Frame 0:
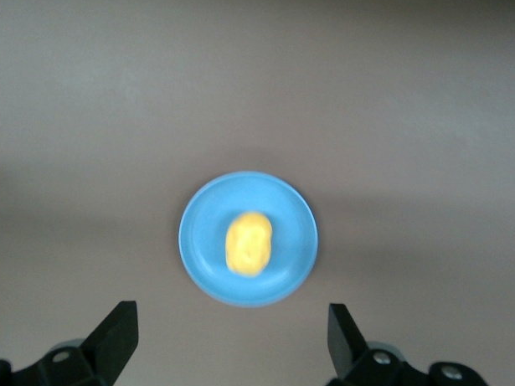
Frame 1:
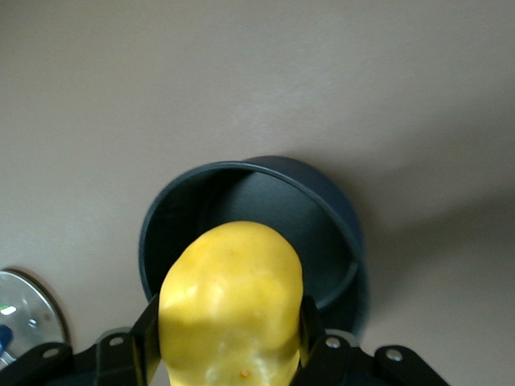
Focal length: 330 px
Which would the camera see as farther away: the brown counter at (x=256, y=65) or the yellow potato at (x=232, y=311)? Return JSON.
{"answer": "brown counter"}
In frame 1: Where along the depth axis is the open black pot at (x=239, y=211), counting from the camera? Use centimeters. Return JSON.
{"answer_cm": 30.5}
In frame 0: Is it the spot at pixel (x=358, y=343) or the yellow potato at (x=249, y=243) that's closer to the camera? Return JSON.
{"answer": "spot at pixel (x=358, y=343)"}
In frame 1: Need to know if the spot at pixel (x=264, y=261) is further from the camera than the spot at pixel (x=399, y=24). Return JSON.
{"answer": false}
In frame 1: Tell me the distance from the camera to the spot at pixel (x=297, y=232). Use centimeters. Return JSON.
{"answer_cm": 28.9}
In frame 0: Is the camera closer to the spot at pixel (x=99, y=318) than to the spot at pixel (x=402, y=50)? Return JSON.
{"answer": false}
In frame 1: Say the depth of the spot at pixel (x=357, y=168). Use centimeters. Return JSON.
{"answer_cm": 26.9}
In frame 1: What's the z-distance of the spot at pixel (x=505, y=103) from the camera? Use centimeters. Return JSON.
{"answer_cm": 22.4}
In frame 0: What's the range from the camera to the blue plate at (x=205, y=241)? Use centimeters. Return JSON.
{"answer_cm": 47.9}
